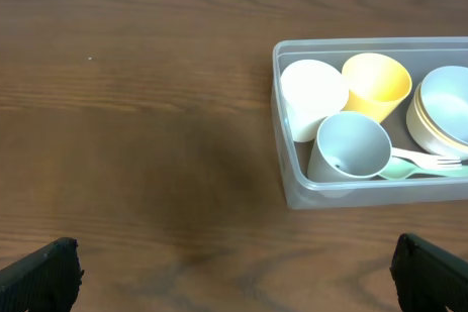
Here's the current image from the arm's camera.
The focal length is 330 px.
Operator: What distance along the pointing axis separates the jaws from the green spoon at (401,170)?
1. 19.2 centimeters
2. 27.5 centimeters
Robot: 2. 27.5 centimeters
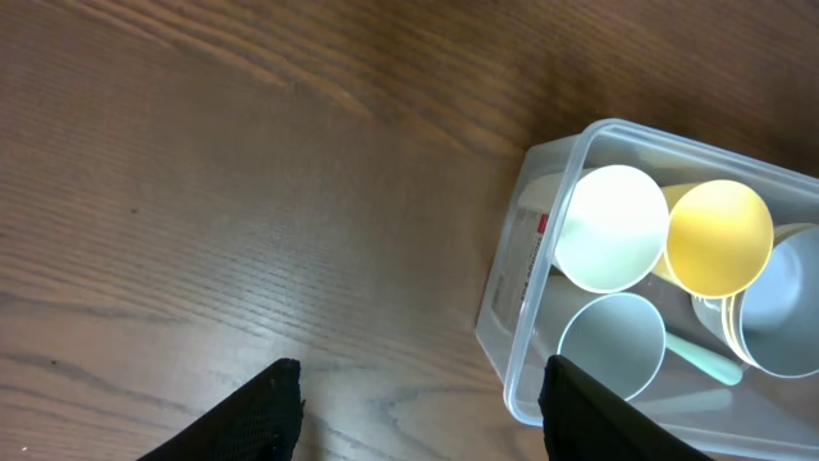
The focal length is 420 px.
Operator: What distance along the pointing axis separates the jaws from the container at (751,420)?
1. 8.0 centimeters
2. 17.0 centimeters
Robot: 2. 17.0 centimeters
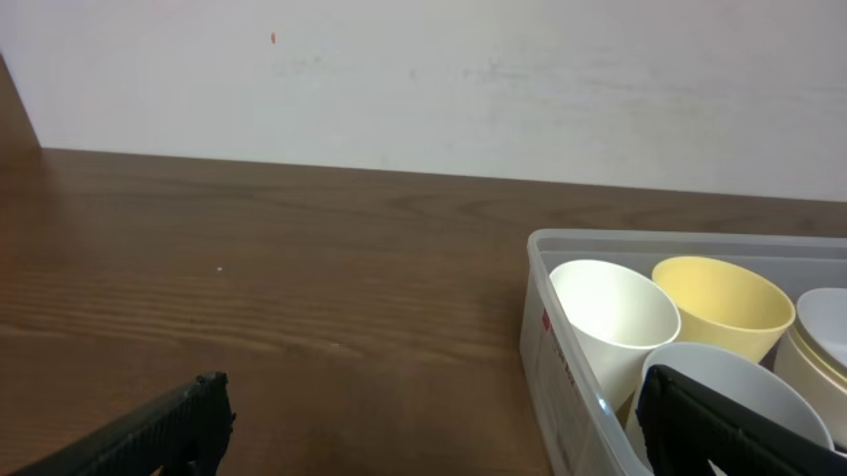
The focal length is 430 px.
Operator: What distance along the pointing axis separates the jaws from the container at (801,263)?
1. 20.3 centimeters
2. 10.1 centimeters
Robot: 1. 20.3 centimeters
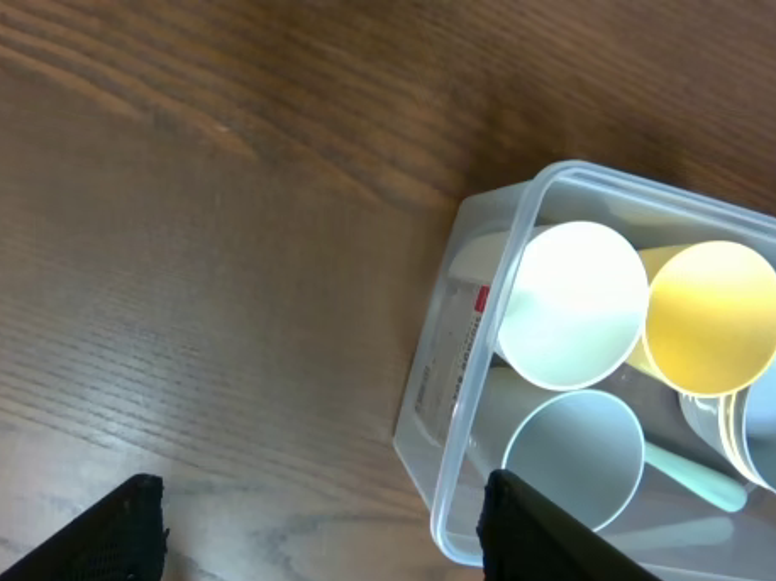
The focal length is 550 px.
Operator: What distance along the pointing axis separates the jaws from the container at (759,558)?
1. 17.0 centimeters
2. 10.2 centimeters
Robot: 1. 17.0 centimeters
